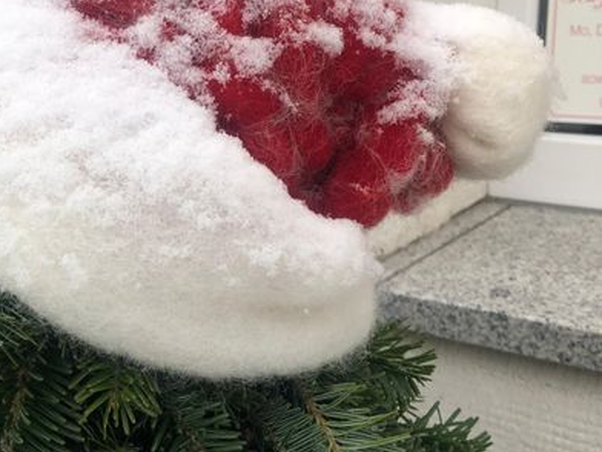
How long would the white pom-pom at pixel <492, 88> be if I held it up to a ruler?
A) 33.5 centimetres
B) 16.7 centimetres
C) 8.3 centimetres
C
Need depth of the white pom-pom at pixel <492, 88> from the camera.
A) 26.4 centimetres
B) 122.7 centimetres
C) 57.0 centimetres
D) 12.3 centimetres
C
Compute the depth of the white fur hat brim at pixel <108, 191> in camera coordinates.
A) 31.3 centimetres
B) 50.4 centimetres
B
